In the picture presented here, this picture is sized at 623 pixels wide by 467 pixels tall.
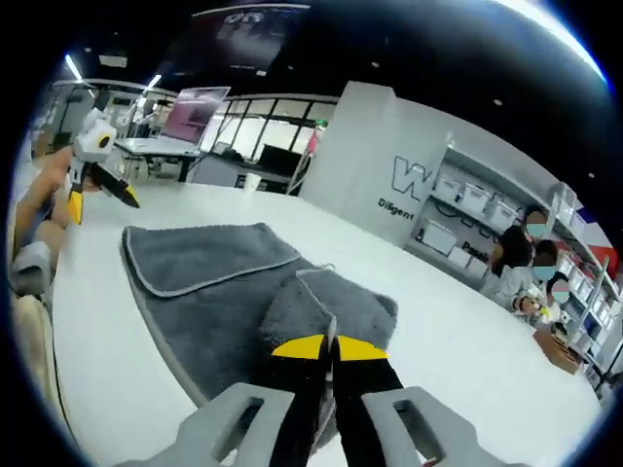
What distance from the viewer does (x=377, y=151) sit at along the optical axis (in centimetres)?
256.9

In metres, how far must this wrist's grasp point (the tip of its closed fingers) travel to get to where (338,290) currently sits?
0.222

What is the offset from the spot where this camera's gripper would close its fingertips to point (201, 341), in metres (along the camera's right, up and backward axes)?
(-0.127, -0.039, -0.026)

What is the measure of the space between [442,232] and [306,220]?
72.78 inches

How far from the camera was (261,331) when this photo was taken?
205 mm

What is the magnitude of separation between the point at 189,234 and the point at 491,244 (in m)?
2.945

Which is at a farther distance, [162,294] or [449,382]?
[449,382]

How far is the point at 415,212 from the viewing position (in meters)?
2.478

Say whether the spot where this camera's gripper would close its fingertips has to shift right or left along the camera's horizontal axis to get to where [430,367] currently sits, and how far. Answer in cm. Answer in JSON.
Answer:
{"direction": "right", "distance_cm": 15.2}

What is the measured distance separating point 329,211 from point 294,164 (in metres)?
1.157

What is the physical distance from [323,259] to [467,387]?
16.17 inches

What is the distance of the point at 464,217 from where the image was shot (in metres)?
2.163

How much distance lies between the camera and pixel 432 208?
2356mm

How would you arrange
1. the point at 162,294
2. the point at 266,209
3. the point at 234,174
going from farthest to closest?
the point at 234,174 → the point at 266,209 → the point at 162,294

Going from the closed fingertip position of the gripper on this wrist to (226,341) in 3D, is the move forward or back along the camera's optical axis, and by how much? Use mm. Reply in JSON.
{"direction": "forward", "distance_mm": 41}

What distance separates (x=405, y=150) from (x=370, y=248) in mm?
2288

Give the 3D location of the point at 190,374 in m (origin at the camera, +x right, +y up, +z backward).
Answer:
(-0.109, -0.109, -0.117)

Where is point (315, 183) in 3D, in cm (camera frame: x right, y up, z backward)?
(-10.0, 84.0, -286.5)

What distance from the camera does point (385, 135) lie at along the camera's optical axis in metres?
2.486

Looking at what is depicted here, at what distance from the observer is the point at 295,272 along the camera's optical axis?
359 mm

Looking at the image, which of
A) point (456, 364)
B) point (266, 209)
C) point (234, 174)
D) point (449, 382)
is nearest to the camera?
point (449, 382)

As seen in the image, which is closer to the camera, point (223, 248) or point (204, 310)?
point (204, 310)

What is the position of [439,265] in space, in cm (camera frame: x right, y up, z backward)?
(129.7, -25.6, -202.6)

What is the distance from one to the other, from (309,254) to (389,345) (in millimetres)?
279

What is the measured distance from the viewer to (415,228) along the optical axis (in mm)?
2328

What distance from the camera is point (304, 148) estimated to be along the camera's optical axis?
3.670 meters

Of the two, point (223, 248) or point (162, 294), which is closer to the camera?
point (162, 294)
